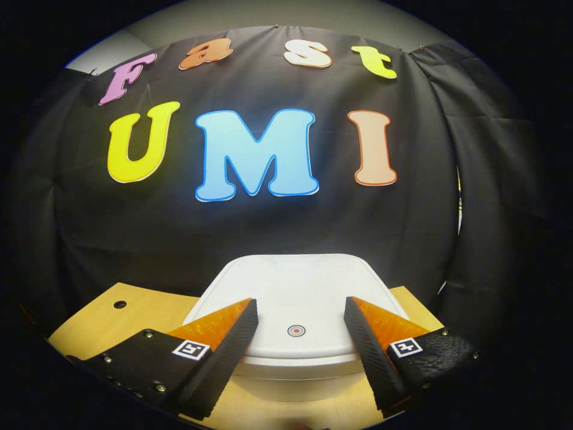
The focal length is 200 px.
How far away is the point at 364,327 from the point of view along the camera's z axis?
9.3 centimetres

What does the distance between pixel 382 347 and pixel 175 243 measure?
572 millimetres

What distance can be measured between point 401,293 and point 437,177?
19.52 inches

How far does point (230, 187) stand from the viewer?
0.488 meters

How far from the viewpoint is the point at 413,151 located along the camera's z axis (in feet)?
1.716

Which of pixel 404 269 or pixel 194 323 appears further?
pixel 404 269

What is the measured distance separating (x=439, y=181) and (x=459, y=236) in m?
0.262

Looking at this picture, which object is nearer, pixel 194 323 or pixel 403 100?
pixel 194 323

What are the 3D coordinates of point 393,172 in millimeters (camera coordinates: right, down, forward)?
(341, -158, 532)

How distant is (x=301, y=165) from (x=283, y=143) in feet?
0.282

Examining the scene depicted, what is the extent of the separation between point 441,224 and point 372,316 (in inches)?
26.87

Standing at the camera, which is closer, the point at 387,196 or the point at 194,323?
the point at 194,323

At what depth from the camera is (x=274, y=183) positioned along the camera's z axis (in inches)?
19.67

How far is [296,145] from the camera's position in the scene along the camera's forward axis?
490mm

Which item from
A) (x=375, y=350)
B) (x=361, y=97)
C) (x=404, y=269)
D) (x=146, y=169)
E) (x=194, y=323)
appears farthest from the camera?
(x=404, y=269)

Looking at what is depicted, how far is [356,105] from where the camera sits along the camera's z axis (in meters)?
0.491

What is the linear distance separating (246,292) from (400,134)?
685 mm

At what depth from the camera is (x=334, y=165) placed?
514 mm

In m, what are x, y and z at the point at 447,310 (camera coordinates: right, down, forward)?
(0.684, 0.467, 0.490)

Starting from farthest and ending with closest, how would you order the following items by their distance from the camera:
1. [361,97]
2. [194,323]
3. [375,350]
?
[361,97] > [194,323] > [375,350]

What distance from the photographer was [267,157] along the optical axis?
0.486m

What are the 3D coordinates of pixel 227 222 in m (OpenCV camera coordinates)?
(-0.164, 0.022, 0.505)

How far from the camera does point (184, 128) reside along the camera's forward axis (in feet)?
1.461
